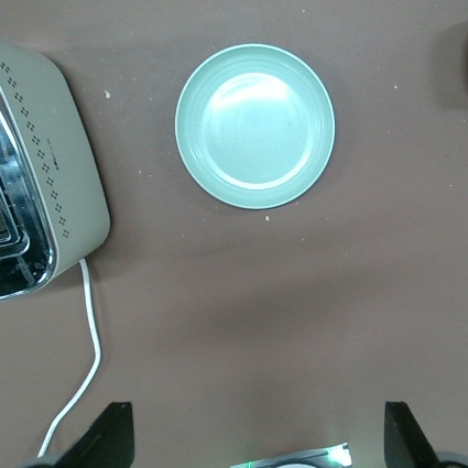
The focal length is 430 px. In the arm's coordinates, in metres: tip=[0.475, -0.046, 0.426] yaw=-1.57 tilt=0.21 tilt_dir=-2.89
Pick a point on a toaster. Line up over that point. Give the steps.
Toaster: at (21, 210)
Spot straight below the gripper: (262, 206)
Offset right in the image: about -0.217 m
Offset up in the image: about 0.034 m
Image right, in the arm's axes = (cos(yaw), sin(yaw)) = (cos(-1.57), sin(-1.57)) = (0.001, -1.000)
Image up, in the arm's axes = (-sin(yaw), cos(yaw)) = (1.000, 0.001)
Move = offset right * image right + offset up * image up = -0.217 * (0.001, -1.000) + 0.034 * (1.000, 0.001) = (0.034, 0.217) m
Goal = tip + move = (0.475, -0.046) + (0.034, 0.217) = (0.509, 0.171) m
Length of the move = sqrt(0.034^2 + 0.217^2) = 0.220 m
Lined up before the move (within 0.02 m)? 0.220 >= 0.02, so no
